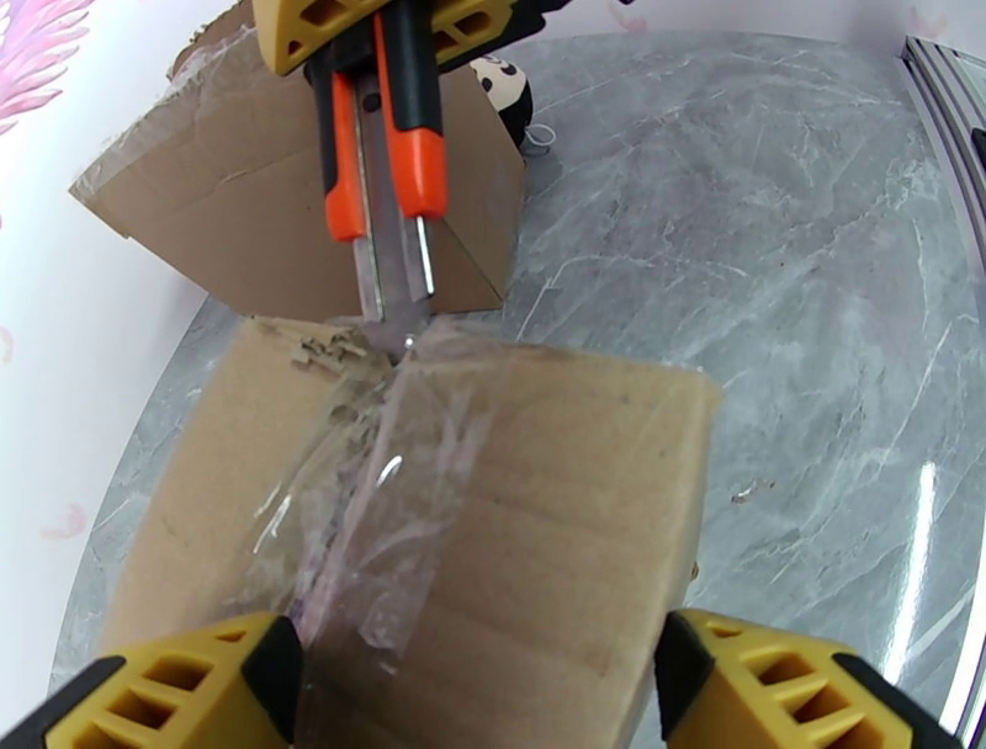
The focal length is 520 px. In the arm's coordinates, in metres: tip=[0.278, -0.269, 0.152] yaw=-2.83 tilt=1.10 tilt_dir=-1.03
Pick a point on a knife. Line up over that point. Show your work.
Knife: pixel (387, 159)
Going straight down, the gripper lands at: (493, 640)
Offset right in the image ≈ -0.008 m
Offset up in the image ≈ 0.097 m
Image right, in the arm's axes = (cos(yaw), sin(yaw)) = (cos(-2.83), sin(-2.83)) = (-0.952, -0.307)
Image up, in the arm's axes = (-sin(yaw), cos(yaw)) = (0.307, -0.952)
Move = offset right * image right + offset up * image up = -0.008 * (-0.952, -0.307) + 0.097 * (0.307, -0.952) = (0.037, -0.090) m
Goal = tip + move = (0.278, -0.269) + (0.037, -0.090) = (0.315, -0.359) m
Distance to move = sqrt(0.037^2 + (-0.090)^2) = 0.097 m
Lined up to begin with (within 0.02 m)? 0.097 >= 0.02, so no
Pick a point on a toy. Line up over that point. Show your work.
Toy: pixel (502, 89)
Going straight down, the gripper lands at: (493, 640)
Offset right in the image ≈ -0.016 m
Offset up in the image ≈ 0.372 m
Image right, in the arm's axes = (cos(yaw), sin(yaw)) = (cos(-2.83), sin(-2.83)) = (-0.952, -0.307)
Image up, in the arm's axes = (-sin(yaw), cos(yaw)) = (0.307, -0.952)
Move = offset right * image right + offset up * image up = -0.016 * (-0.952, -0.307) + 0.372 * (0.307, -0.952) = (0.129, -0.349) m
Goal = tip + move = (0.278, -0.269) + (0.129, -0.349) = (0.407, -0.618) m
Distance to move = sqrt(0.129^2 + (-0.349)^2) = 0.372 m
Lined up to begin with (within 0.02 m)? 0.372 >= 0.02, so no
